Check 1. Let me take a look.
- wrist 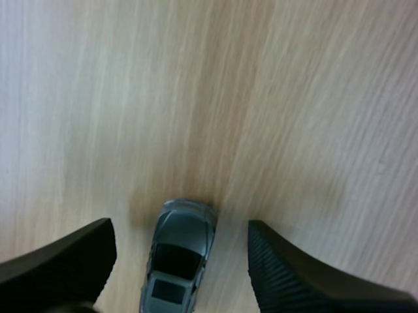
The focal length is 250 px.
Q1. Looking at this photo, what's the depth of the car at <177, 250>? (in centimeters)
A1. Approximately 9.5 centimetres.

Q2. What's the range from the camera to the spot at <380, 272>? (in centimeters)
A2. Around 9.9 centimetres.

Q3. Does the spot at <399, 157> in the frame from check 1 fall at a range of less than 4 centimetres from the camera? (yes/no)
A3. no

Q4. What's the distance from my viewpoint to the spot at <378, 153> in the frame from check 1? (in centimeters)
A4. About 8.4 centimetres from the camera.

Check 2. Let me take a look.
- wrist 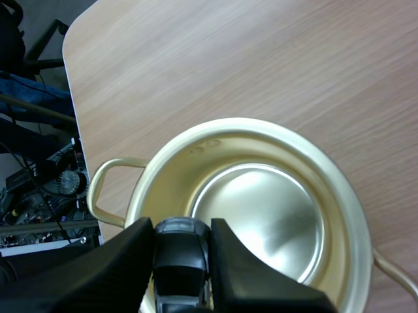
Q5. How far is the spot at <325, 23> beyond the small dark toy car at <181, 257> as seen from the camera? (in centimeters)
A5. It's 13.0 centimetres farther away.

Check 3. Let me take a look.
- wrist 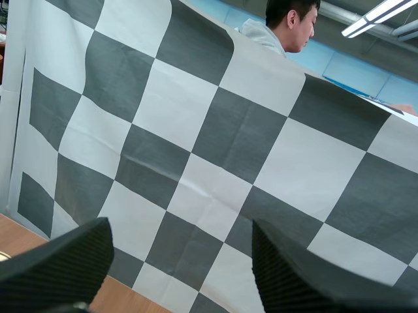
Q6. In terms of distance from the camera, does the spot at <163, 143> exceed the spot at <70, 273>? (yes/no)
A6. yes

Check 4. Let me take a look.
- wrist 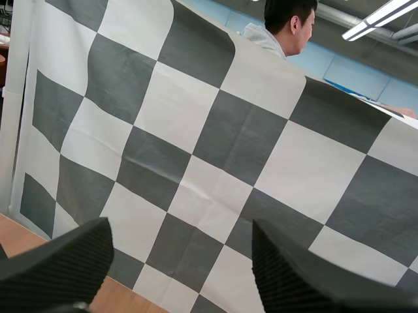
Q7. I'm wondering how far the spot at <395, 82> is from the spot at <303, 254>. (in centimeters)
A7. Looks like 430.9 centimetres.

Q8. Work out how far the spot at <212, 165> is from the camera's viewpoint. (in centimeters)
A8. Looks like 56.5 centimetres.

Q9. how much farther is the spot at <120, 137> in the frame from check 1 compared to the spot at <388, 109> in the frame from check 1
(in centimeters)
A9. Estimated 2.3 centimetres.

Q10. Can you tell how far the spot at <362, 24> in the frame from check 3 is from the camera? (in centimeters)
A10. Depth: 308.1 centimetres.

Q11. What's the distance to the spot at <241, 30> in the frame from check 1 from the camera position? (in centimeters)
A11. Maybe 8.1 centimetres.

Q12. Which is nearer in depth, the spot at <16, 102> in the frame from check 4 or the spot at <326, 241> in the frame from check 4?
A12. The spot at <326, 241> in the frame from check 4 is closer.

